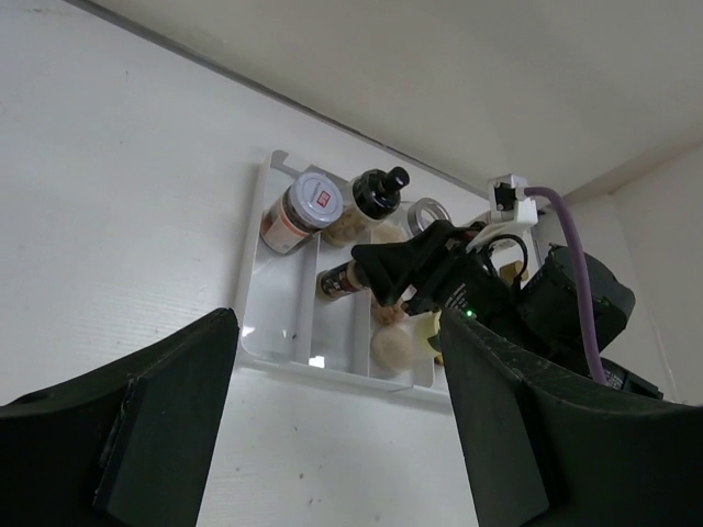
Identify the one closer to the camera: the tan bottle at (398,343) or the spot at pixel (386,251). Answer in a sentence.

Checking the tan bottle at (398,343) against the spot at pixel (386,251), the one with less depth is the spot at pixel (386,251).

How much is the distance from the tan bottle at (398,343) to the spot at pixel (252,342)? Answer in a sentence.

The tan bottle at (398,343) and the spot at pixel (252,342) sit about 19.3 centimeters from each other.

Would you say the spot at pixel (216,80) is behind the spot at pixel (252,342), depth-wise, from the camera's view? Write 1 for yes and 0 for no.

1

the depth at the spot at pixel (332,202)? Answer in a sentence.

The spot at pixel (332,202) lies at roughly 47.2 centimeters from the camera.

Compared with the spot at pixel (100,183), is the spot at pixel (492,337) farther from the camera? Write 1 for yes and 0 for no.

0

Depth reading at the spot at pixel (236,501)? Answer in a sentence.

The camera is separated from the spot at pixel (236,501) by 39.9 centimeters.

